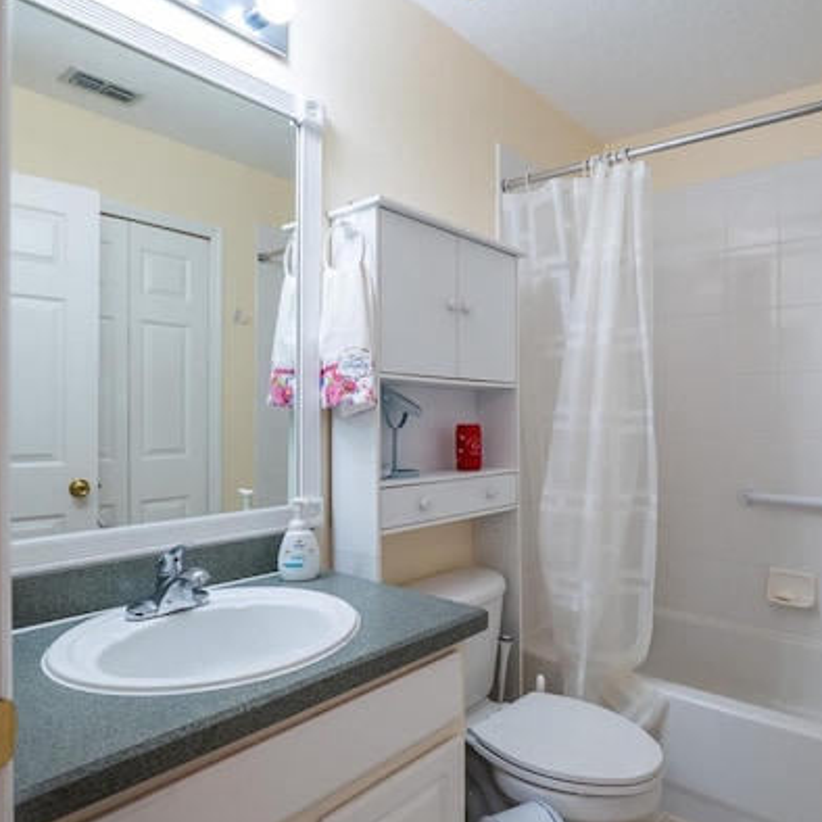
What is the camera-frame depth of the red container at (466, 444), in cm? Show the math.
Opposite edges: (468, 423), (468, 472)
Physical span across the view ~ 15.3 cm
Span in pixels = 472 - 423 = 49 px
Focal length ~ 570 px
Depth = focal length * physical span / span in pixels = 570 * 15.3 / 49 = 178.0 cm
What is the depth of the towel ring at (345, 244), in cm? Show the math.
Opposite edges: (344, 220), (344, 267)
Physical span across the view ~ 11.8 cm
Span in pixels = 267 - 220 = 47 px
Depth = focal length * physical span / span in pixels = 570 * 11.8 / 47 = 143.1 cm
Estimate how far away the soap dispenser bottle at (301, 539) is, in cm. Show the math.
Opposite edges: (298, 497), (298, 582)
Physical span across the view ~ 19.4 cm
Span in pixels = 582 - 497 = 85 px
Depth = focal length * physical span / span in pixels = 570 * 19.4 / 85 = 130.1 cm
